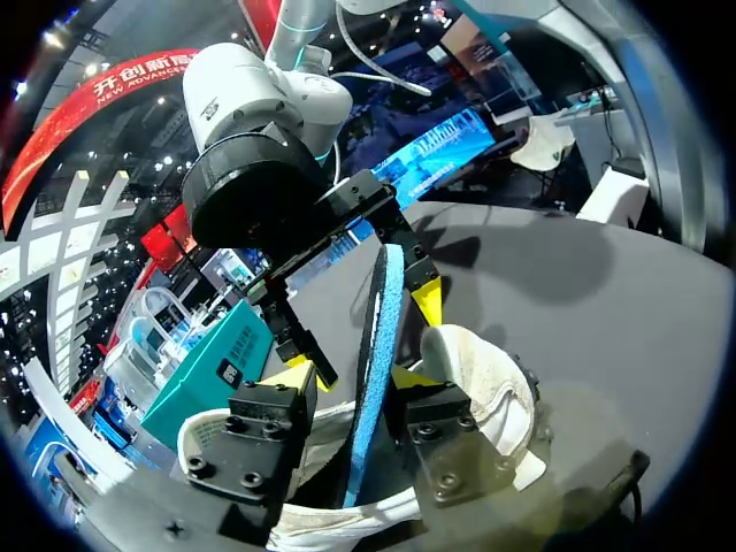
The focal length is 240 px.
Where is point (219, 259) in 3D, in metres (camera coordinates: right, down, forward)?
(-3.187, -0.362, 4.859)

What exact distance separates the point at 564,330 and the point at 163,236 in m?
6.490

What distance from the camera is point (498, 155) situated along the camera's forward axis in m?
2.829

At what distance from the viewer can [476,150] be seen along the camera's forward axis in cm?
269.5

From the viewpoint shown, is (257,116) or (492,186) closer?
(257,116)

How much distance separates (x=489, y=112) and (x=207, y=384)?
4519mm

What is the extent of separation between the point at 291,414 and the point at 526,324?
214 millimetres

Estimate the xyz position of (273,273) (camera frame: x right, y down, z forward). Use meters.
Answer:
(-0.066, -0.002, 0.176)

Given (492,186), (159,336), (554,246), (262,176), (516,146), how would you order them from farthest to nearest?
1. (159,336)
2. (516,146)
3. (492,186)
4. (554,246)
5. (262,176)

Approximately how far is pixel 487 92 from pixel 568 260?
433.4 cm

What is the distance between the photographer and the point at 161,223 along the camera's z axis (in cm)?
434.3

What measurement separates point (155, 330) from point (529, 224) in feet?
19.256

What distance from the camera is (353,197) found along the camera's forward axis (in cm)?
14.1

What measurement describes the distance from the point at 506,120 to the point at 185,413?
4673 mm

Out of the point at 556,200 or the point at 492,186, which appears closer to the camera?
the point at 556,200

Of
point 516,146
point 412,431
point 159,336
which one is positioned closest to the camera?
point 412,431

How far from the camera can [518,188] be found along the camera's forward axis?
1.973 m

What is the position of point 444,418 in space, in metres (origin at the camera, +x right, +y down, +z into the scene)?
(0.027, 0.046, 0.066)

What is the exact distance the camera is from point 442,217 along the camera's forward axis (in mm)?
544

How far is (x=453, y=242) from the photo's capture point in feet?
1.360

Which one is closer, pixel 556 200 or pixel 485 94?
pixel 556 200

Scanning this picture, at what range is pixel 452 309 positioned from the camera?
0.925 ft

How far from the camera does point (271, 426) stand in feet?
0.200
